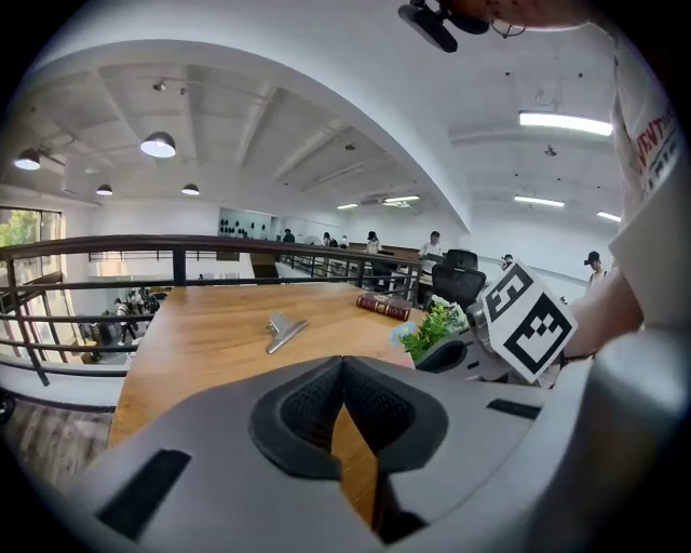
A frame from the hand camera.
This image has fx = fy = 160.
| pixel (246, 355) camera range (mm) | 283 |
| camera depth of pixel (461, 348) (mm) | 157 |
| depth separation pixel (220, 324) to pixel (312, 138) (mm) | 2581 |
